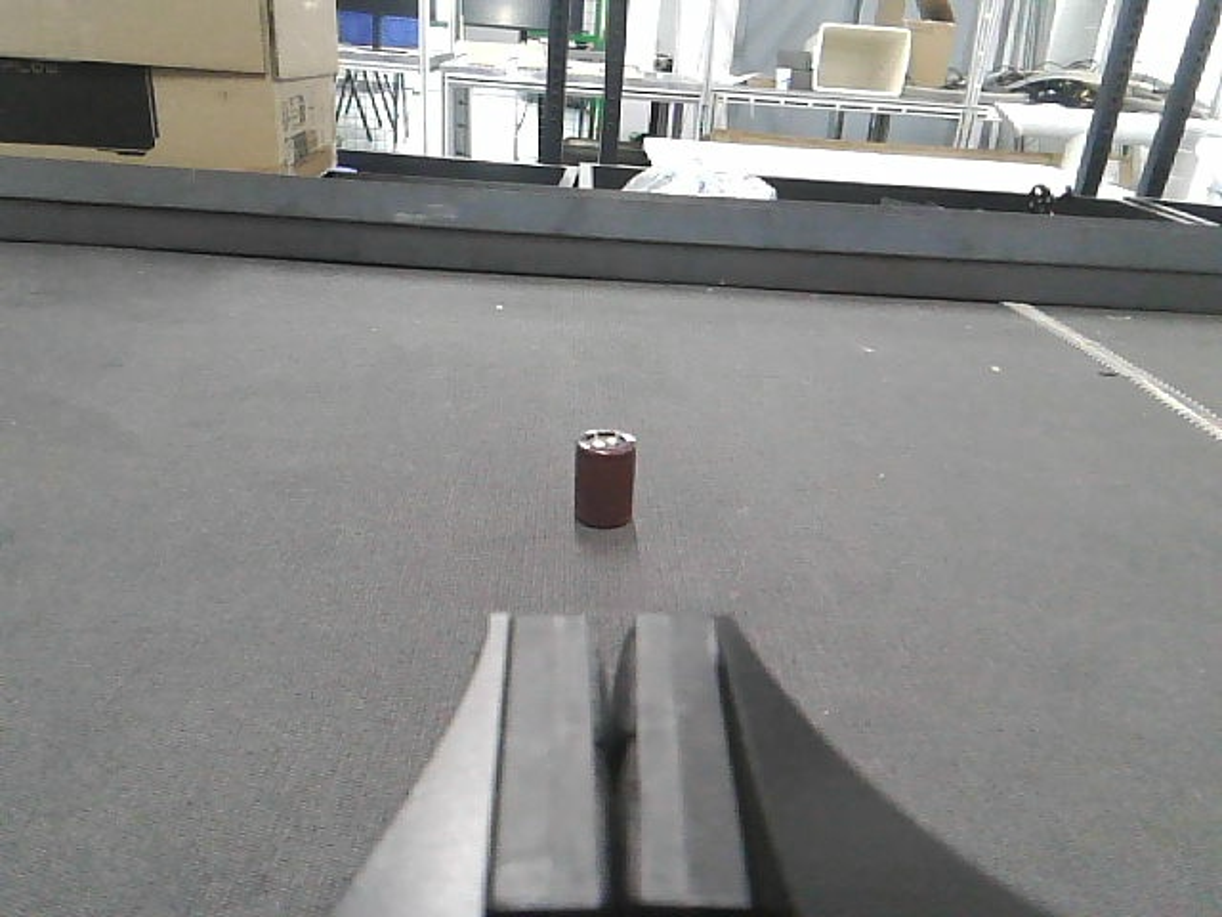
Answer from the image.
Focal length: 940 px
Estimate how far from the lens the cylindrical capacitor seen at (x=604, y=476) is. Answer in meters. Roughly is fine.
Approx. 0.45 meters

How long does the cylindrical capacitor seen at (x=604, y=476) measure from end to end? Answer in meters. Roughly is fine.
Approx. 0.05 meters

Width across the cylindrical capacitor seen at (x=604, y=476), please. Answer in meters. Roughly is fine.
Approx. 0.03 meters

